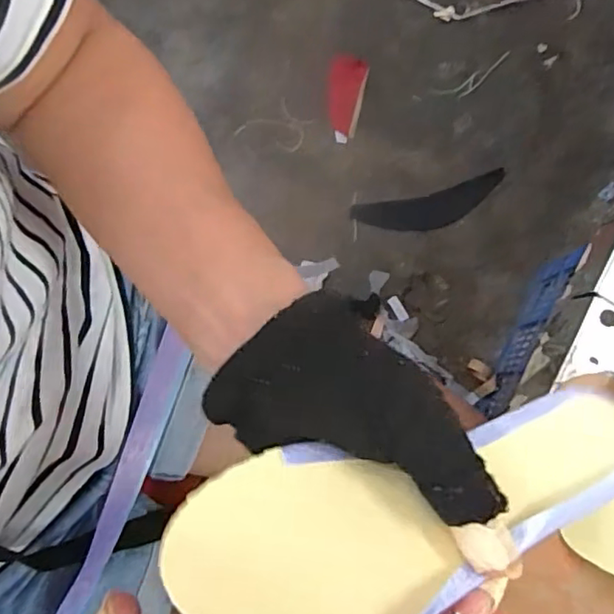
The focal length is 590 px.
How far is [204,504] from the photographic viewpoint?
0.648ft

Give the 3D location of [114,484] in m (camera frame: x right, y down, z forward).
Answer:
(-0.128, 0.118, 0.392)

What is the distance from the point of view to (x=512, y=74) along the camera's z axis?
113.2 cm

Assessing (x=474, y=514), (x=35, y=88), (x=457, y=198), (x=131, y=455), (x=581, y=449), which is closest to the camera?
(x=474, y=514)

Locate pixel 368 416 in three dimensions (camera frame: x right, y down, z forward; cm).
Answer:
(2.1, 3.8, 20.5)

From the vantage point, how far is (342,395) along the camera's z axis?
20.6 centimetres

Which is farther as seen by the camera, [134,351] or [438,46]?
[438,46]

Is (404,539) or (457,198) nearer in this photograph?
(404,539)

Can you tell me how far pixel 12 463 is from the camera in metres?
0.289

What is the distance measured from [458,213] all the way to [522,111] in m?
0.238

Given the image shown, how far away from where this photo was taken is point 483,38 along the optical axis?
1.139m

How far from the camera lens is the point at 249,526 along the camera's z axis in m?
0.197

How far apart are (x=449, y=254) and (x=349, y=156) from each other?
0.262 metres

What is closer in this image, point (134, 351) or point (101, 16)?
point (101, 16)

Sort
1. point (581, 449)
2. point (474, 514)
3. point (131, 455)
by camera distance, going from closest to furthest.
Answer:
point (474, 514)
point (581, 449)
point (131, 455)

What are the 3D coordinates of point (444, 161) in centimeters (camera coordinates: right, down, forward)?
(25.9, -27.3, 110.7)

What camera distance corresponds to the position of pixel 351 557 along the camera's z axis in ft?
0.637

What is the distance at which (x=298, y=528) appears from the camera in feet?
0.653

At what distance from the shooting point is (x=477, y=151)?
111.3cm

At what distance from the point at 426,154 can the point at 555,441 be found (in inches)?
36.90

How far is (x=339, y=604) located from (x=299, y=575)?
1.5 centimetres

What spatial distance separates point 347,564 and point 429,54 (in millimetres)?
1124

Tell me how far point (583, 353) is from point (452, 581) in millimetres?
192
